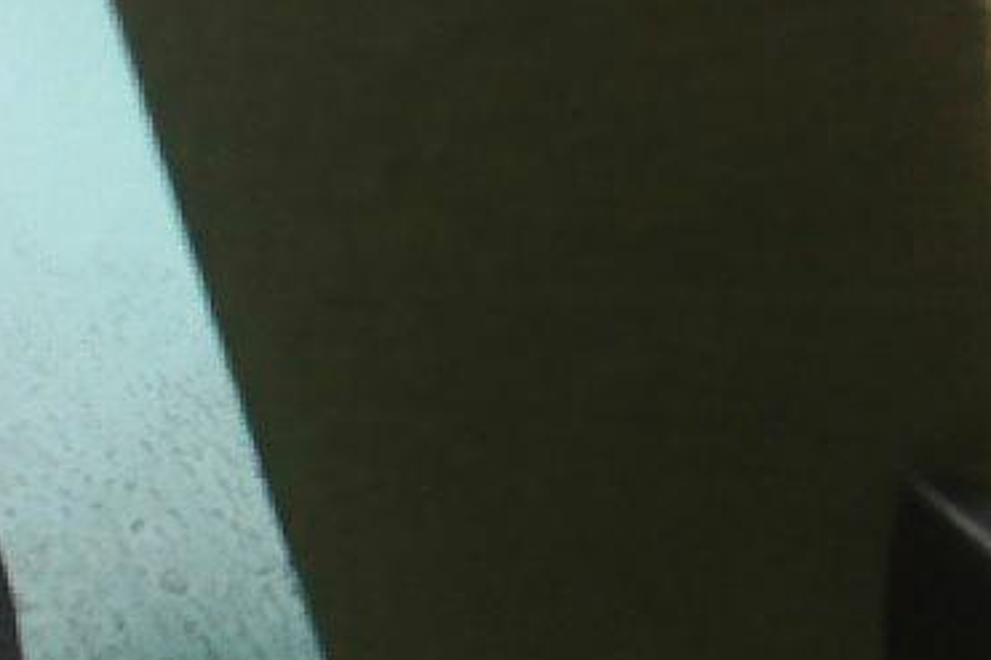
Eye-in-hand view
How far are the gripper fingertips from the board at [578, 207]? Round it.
4 centimeters

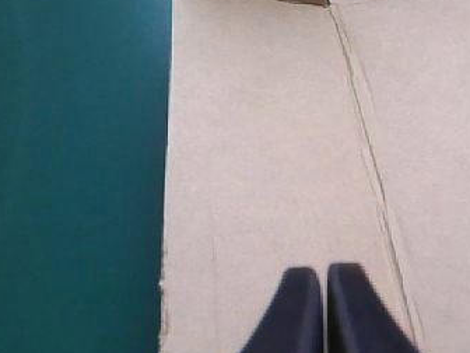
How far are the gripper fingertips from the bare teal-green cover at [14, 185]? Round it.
29 centimeters

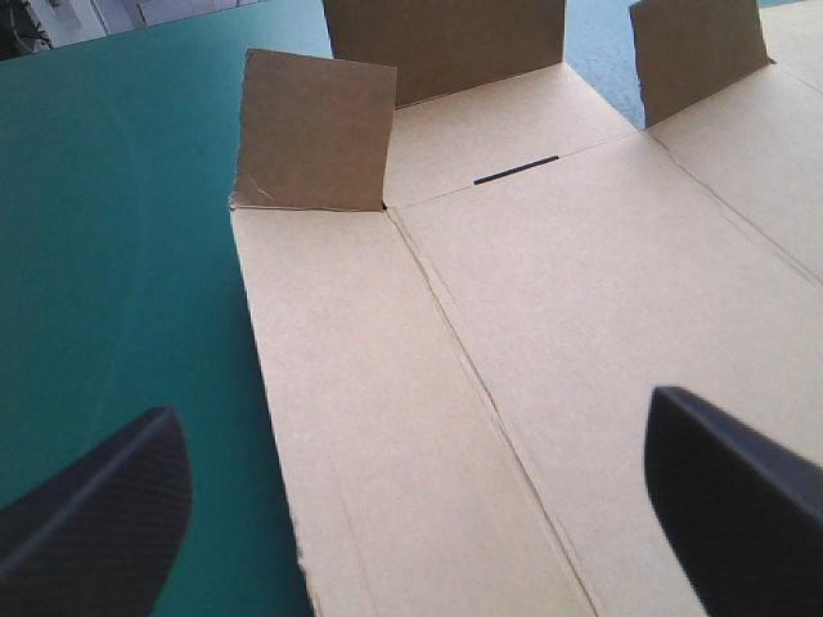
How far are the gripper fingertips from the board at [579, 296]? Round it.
23 centimeters

